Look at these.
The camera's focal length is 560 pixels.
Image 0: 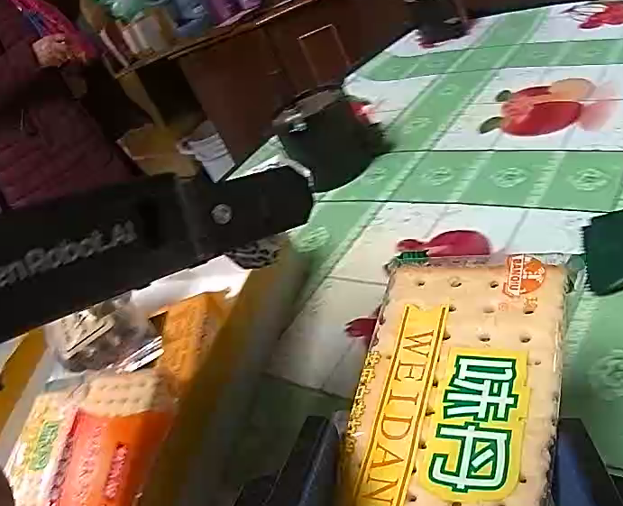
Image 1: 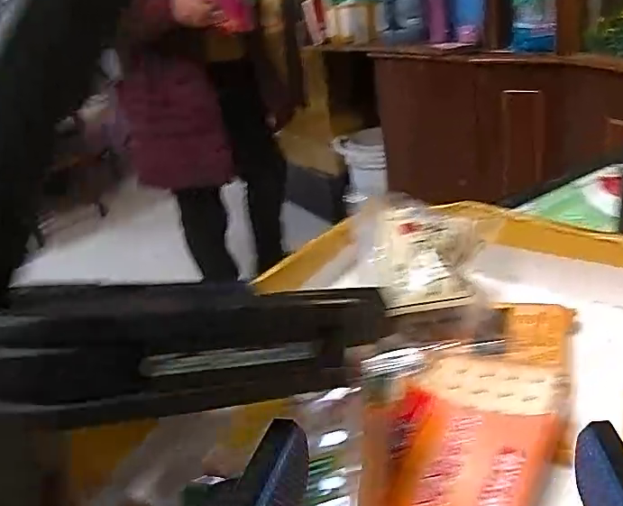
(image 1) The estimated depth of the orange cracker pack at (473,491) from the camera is 0.156 m.
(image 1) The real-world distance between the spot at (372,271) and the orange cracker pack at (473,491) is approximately 0.118 m.
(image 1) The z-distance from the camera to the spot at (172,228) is 2.559 m.
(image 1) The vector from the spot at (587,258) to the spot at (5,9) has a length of 0.274 m.
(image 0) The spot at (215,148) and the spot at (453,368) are 2.005 m apart.
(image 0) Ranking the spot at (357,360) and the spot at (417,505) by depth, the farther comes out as the spot at (357,360).
